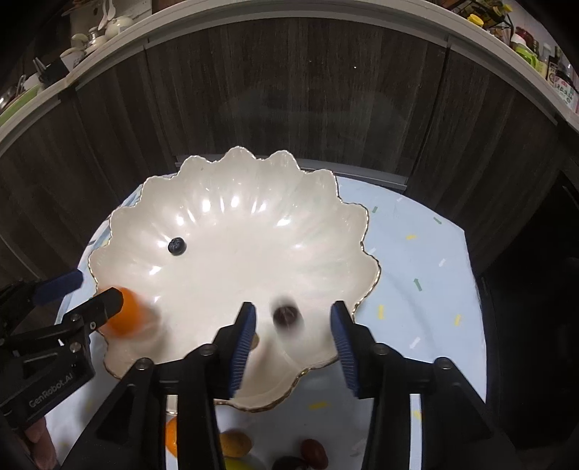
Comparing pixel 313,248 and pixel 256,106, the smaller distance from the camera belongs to pixel 313,248.
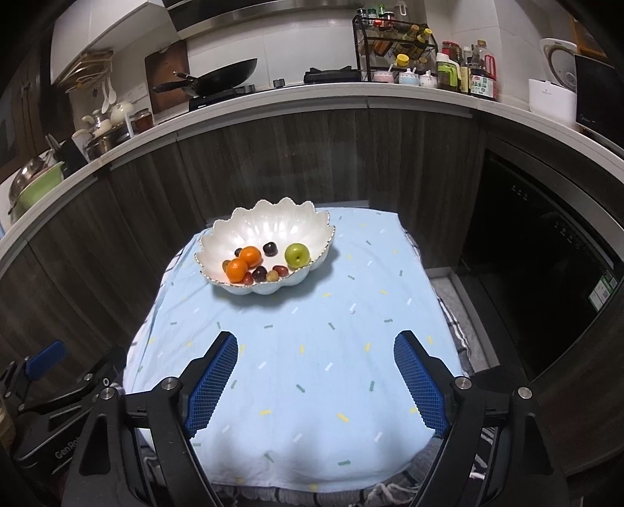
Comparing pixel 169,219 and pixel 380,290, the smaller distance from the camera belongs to pixel 380,290.
